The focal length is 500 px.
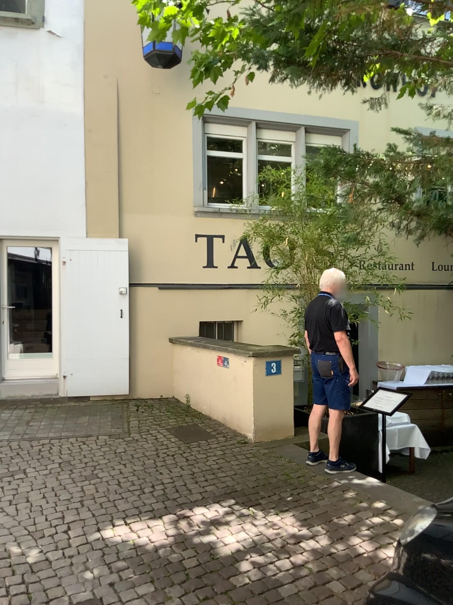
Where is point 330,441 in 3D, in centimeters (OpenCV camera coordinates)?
(89, 121, 432)

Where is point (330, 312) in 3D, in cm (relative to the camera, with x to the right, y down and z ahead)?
(87, 10, 426)

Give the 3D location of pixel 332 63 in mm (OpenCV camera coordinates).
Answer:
(848, -1907, 4039)

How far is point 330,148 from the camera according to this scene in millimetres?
3105

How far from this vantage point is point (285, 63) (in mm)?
4293

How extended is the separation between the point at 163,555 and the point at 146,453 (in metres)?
1.76

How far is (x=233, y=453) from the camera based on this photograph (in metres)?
4.73

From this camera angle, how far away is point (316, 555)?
296 cm

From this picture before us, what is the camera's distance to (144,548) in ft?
10.2

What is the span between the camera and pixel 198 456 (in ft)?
15.3

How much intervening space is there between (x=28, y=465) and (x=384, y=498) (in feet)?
9.91

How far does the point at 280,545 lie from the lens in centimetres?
307

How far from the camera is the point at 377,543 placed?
10.1 ft

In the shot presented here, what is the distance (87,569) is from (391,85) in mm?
4104

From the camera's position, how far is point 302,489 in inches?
153
